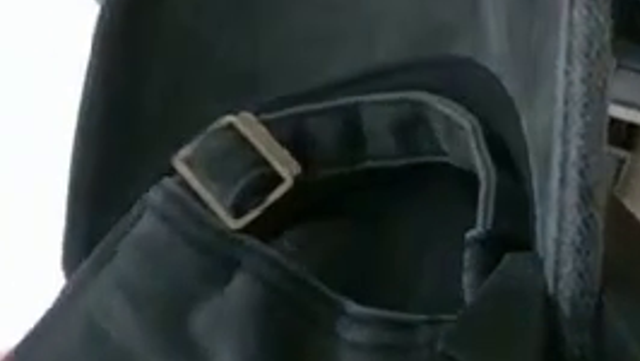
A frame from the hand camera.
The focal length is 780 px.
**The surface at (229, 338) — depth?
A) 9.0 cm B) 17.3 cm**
B

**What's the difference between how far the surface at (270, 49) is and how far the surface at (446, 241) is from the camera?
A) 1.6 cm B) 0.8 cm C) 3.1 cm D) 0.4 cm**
C

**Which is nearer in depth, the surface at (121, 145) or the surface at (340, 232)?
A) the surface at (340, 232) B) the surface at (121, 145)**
A

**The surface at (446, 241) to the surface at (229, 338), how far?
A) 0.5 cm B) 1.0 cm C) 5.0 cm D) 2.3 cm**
C

